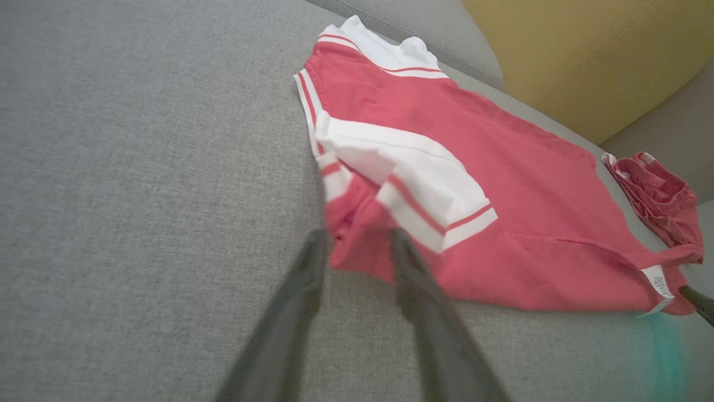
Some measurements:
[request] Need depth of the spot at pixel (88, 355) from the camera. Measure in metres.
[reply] 0.103 m
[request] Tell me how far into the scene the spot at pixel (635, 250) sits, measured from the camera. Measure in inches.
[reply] 11.5 in
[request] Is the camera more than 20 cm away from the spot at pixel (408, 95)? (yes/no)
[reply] Yes
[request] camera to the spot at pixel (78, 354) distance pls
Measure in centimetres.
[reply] 10.1 cm
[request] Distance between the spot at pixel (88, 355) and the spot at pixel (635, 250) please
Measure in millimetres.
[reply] 461 mm
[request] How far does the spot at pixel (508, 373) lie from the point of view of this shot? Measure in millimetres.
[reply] 179 mm
